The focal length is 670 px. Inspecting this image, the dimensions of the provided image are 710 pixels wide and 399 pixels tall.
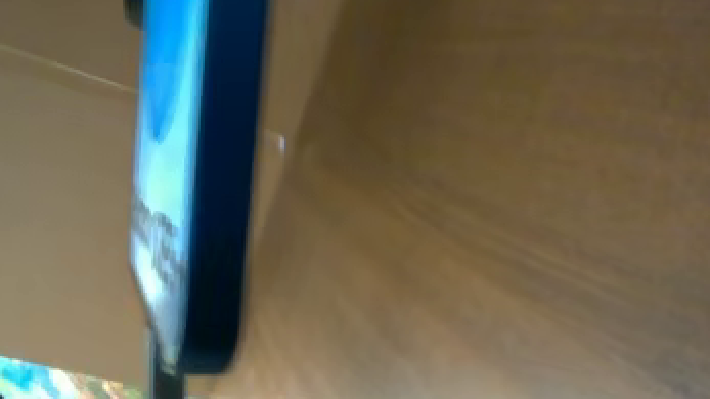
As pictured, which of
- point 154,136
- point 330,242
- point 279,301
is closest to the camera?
point 154,136

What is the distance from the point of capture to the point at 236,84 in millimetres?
70

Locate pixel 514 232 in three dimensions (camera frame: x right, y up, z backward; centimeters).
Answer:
(9.8, -2.1, -44.2)

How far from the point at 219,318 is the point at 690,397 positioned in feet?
0.96

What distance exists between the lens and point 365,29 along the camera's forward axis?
777 mm

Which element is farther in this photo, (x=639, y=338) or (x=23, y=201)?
(x=23, y=201)

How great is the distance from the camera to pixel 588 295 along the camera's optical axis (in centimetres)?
37.5

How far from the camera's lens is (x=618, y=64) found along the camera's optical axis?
0.40m

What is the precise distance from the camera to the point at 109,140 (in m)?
0.84

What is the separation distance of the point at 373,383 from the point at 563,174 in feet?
0.76

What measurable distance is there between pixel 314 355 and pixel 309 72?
0.40 metres

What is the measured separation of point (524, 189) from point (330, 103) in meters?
0.41

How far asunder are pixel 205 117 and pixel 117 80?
820mm

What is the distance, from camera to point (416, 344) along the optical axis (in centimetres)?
50.4

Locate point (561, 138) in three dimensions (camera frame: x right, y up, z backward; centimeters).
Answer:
(12.3, 3.7, -42.9)

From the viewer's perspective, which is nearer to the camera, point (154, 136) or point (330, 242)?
point (154, 136)

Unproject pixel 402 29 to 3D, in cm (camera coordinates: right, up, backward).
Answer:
(4.5, 17.2, -68.7)

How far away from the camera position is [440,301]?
0.49 meters

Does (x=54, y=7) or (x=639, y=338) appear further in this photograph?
(x=54, y=7)

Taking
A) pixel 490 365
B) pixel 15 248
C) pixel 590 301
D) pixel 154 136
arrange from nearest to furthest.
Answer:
pixel 154 136, pixel 590 301, pixel 490 365, pixel 15 248

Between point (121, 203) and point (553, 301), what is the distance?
632 millimetres

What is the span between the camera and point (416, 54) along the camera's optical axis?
0.64 meters

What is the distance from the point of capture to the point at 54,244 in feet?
2.78
